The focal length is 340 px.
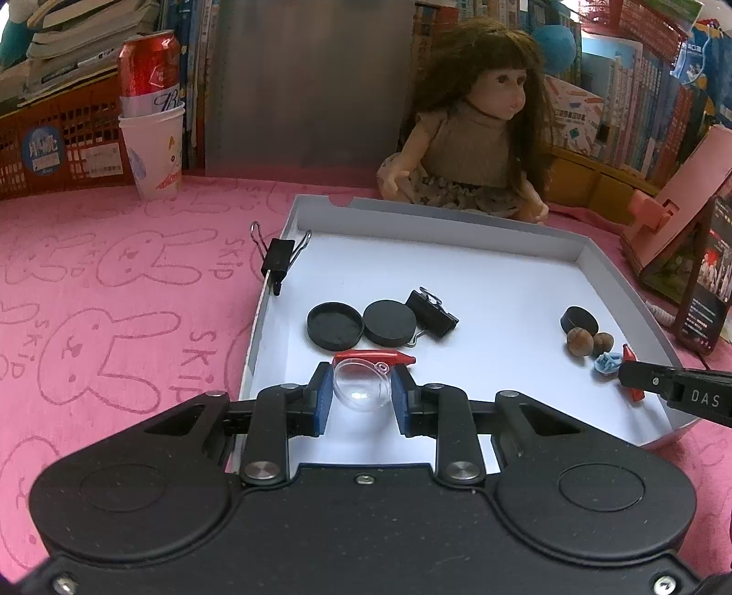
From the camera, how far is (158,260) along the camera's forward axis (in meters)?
0.239

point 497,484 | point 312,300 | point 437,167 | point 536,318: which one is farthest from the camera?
point 437,167

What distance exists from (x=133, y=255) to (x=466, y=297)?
27.5cm

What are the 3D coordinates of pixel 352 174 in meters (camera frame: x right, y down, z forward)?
(-0.015, -0.138, 0.399)

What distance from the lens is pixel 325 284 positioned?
0.239 m

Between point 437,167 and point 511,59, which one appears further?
point 437,167

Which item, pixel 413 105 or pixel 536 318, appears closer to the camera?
pixel 536 318

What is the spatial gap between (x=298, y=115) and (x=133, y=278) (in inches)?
10.29

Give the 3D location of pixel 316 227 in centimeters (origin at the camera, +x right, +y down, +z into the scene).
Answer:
(-4.2, -5.2, 28.8)

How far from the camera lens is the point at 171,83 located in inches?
9.99

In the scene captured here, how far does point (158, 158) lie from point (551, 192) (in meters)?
0.510

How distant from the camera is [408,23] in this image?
1.001 ft

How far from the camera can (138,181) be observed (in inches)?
11.92

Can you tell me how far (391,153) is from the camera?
394mm

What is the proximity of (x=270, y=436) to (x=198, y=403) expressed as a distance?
0.099 ft

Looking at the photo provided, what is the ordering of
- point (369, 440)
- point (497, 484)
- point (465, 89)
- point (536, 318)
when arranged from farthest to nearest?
point (465, 89), point (536, 318), point (369, 440), point (497, 484)

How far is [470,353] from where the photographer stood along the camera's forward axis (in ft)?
0.692

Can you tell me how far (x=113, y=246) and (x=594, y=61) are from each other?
66.3 centimetres

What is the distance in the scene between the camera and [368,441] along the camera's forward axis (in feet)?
0.511

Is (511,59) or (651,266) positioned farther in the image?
(651,266)

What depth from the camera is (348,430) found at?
0.159 metres

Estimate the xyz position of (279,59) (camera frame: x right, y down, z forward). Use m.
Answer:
(-0.098, -0.264, 0.322)

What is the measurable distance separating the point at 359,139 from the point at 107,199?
31.5 cm
